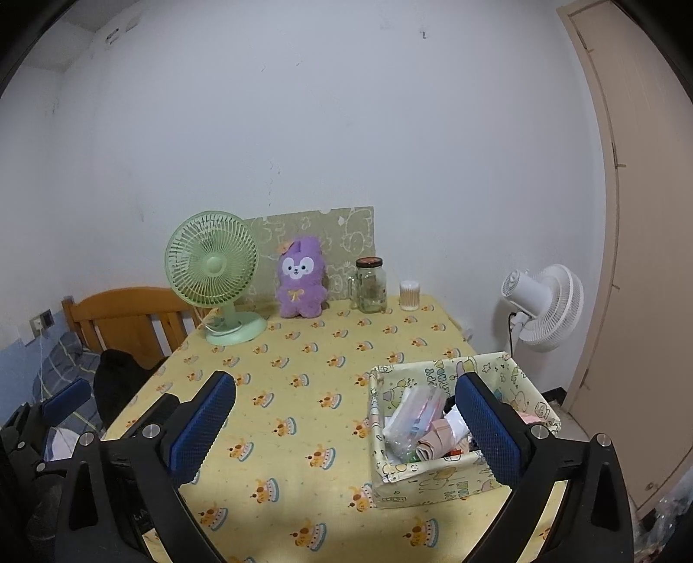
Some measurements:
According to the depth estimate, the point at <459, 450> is 9.3 inches from the camera.
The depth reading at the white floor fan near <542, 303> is 25.4 inches.
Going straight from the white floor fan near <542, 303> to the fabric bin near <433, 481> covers 27.5 inches.
